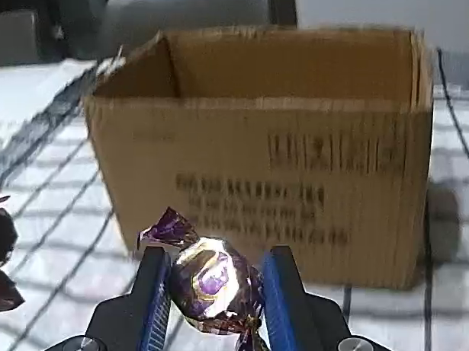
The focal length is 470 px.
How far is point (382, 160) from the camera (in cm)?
25.7
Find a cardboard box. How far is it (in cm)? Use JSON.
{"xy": [274, 136], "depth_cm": 27.5}
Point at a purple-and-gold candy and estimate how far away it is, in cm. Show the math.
Position in the image: (215, 291)
Opposite edges: (192, 325), (251, 265)
Span in pixels = sqrt((251 - 192)**2 + (325 - 265)**2) = 84 px
True span ~ 2.1 cm
Distance from the camera = focal length * true span / span in pixels = 470 * 2.1 / 84 = 11.8 cm
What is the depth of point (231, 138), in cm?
28.7
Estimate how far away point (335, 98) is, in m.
0.403
